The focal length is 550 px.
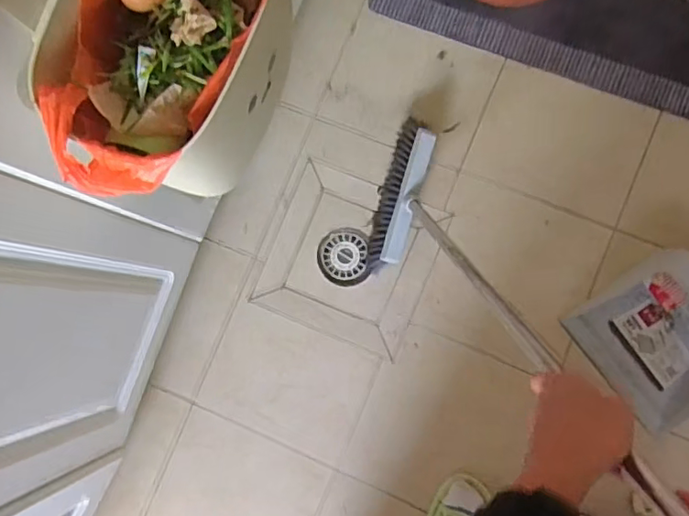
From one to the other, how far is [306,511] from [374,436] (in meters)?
0.180

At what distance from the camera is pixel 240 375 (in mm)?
1032

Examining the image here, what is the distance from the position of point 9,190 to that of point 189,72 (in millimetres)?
198

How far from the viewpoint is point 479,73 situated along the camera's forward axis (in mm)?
1016

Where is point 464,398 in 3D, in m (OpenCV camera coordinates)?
(0.212, 0.247, 0.975)

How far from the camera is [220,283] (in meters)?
1.039

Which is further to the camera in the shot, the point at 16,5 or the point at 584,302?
the point at 584,302

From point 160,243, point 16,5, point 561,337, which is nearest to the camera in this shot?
point 16,5

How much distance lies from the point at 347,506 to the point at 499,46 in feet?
2.870

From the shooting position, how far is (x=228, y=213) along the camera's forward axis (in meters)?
1.042

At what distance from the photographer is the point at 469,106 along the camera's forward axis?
101.6 centimetres

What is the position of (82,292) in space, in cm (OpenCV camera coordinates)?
(-33.2, 4.3, 70.2)

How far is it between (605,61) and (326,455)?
0.860 meters

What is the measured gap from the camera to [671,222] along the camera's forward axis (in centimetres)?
95.4

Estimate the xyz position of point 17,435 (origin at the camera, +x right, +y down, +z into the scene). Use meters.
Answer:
(-0.368, 0.200, 0.625)

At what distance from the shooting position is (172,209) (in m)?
0.835

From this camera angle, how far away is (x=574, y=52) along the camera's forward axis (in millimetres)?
995

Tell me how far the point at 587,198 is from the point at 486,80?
280 mm

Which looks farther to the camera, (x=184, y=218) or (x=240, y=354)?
(x=240, y=354)

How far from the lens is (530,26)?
1.001 metres

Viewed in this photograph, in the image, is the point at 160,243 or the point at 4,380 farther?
the point at 160,243

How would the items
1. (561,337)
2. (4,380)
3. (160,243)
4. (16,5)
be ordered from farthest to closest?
1. (561,337)
2. (160,243)
3. (4,380)
4. (16,5)

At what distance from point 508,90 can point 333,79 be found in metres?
0.323
